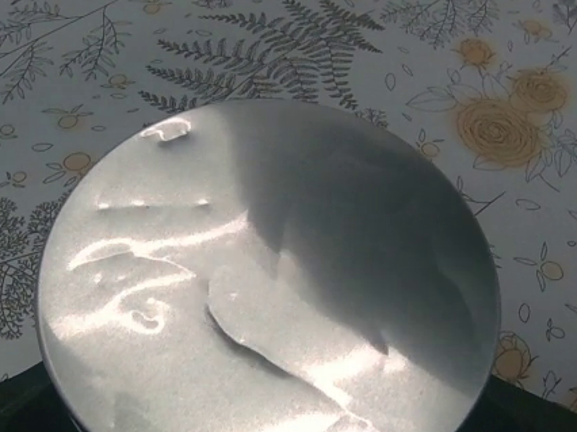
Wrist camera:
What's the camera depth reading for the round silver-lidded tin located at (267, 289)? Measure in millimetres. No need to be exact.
92 mm

